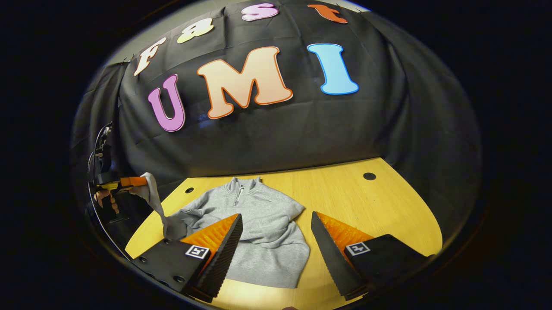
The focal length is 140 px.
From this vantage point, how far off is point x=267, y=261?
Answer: It's roughly 24cm from the lens.
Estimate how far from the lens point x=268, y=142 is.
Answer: 59cm, roughly.
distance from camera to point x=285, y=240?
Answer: About 29cm.
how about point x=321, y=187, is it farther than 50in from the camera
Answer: no
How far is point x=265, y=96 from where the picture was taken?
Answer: Around 50cm.
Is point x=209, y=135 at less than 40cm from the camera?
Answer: no
